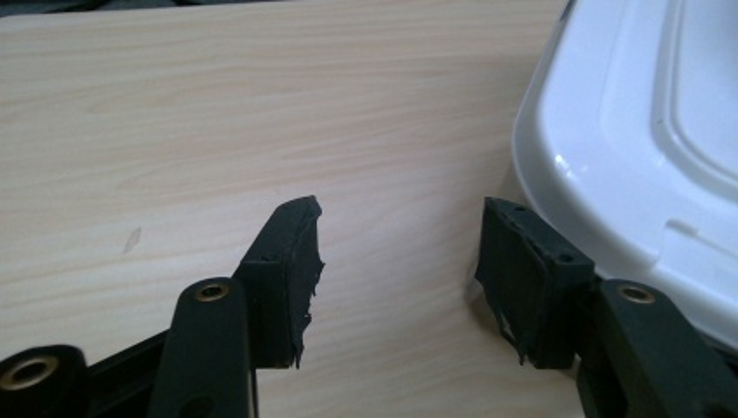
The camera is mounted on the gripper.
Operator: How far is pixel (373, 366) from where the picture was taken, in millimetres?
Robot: Estimated at 192 millimetres.
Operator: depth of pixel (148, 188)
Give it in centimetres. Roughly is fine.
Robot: Depth: 23 centimetres.
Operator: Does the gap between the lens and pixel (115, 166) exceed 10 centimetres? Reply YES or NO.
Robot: YES.
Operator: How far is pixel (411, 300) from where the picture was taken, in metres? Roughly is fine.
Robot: 0.21 metres from the camera.
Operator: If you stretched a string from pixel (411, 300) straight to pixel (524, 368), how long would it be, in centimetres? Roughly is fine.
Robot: I'd say 7 centimetres.
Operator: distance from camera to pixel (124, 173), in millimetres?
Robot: Estimated at 233 millimetres.
